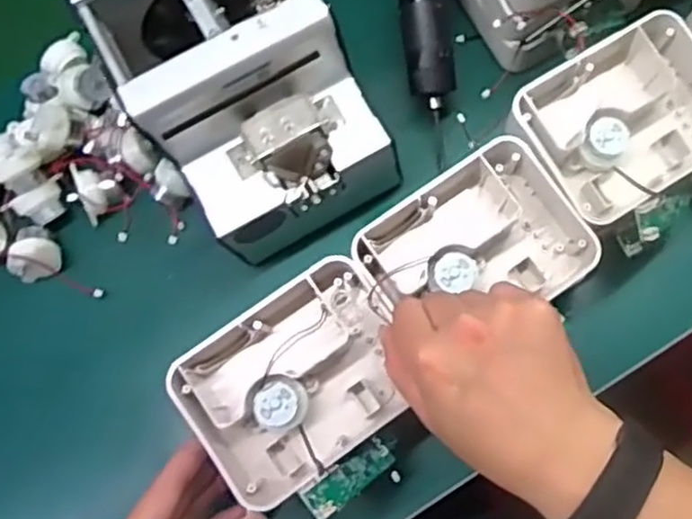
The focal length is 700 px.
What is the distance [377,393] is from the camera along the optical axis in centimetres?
43.5

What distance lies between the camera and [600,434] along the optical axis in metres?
0.325

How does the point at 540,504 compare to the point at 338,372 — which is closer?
the point at 540,504

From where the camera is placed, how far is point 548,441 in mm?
324

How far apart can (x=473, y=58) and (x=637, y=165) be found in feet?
0.534

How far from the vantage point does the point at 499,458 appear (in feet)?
1.092

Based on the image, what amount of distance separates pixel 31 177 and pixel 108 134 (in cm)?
5.8

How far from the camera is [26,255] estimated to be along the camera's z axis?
0.516 m

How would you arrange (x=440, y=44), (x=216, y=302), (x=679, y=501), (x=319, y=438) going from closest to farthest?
(x=679, y=501)
(x=319, y=438)
(x=440, y=44)
(x=216, y=302)

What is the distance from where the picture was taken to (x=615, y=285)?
477 millimetres

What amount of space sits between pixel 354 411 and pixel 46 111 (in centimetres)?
30.6

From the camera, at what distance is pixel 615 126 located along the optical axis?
1.366ft

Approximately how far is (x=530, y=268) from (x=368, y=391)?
12.8 cm

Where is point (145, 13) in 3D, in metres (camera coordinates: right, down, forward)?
(-0.121, -0.151, 0.448)

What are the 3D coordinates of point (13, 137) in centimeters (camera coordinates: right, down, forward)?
(-23.0, -8.7, 52.8)

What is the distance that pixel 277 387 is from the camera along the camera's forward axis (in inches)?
16.18

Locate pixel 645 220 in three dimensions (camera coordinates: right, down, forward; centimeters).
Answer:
(18.4, -2.4, 40.7)

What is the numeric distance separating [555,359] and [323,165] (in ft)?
0.630

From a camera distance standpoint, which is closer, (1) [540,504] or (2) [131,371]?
(1) [540,504]

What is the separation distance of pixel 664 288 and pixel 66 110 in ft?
1.441

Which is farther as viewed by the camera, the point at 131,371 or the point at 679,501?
the point at 131,371

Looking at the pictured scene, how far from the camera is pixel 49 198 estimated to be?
1.741ft

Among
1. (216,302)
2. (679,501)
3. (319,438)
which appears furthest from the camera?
(216,302)
